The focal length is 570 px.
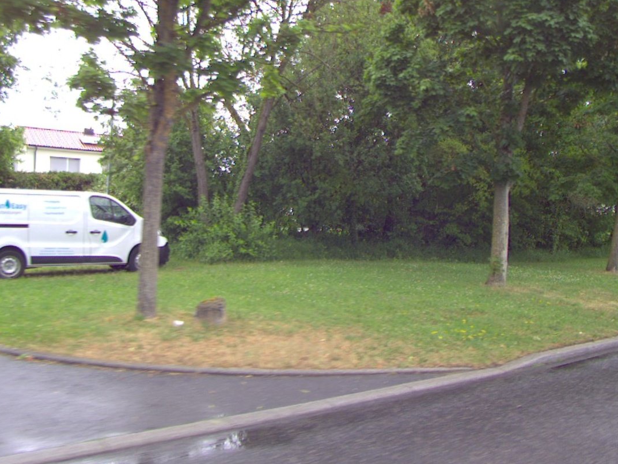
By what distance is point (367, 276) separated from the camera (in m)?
11.7

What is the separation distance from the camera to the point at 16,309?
301 inches

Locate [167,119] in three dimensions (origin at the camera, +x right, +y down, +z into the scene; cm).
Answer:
(-184, -141, 719)

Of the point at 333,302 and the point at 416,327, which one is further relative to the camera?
the point at 333,302

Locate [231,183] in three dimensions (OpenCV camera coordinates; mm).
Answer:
(-2454, -1457, 17637)

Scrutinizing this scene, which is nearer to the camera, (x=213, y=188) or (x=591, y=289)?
(x=591, y=289)

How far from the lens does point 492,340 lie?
7296 mm

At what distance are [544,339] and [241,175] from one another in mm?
10027

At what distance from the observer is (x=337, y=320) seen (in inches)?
310

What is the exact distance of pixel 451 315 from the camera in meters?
8.80

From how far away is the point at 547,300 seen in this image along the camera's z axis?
34.4 ft

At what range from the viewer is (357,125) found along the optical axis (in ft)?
63.3

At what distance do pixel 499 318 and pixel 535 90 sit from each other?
6353 mm

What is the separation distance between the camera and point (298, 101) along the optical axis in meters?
16.5

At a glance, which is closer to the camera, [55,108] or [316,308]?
[316,308]

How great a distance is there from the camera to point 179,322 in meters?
6.96

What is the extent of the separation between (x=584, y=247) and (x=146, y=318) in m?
28.1

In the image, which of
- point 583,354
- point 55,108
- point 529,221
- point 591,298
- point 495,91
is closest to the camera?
point 583,354

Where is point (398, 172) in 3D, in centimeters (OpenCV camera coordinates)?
(309, -204, 2058)

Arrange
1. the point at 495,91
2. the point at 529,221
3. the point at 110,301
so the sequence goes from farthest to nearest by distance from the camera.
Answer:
the point at 529,221, the point at 495,91, the point at 110,301

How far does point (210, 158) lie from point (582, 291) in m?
10.3

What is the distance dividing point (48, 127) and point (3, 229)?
4265cm

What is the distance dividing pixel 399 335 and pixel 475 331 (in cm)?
111
